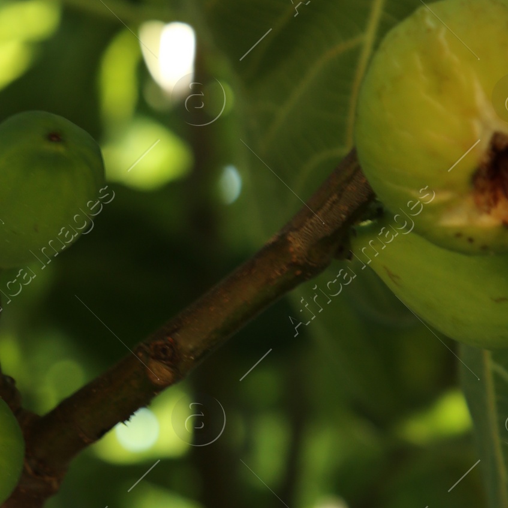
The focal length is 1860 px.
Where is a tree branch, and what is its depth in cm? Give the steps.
Position in the image: (206, 320)
Edge pixels: (36, 461), (367, 185)
Size in the image = √((367 − 36)² + (461 − 185)²) = 431 px
True size ≈ 7.4 cm
Distance = focal length × true size ÷ size in the image = 1860 × 7.4 ÷ 431 = 31.9 cm
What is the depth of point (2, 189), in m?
0.32
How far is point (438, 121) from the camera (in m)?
0.28
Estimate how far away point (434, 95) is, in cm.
28.1
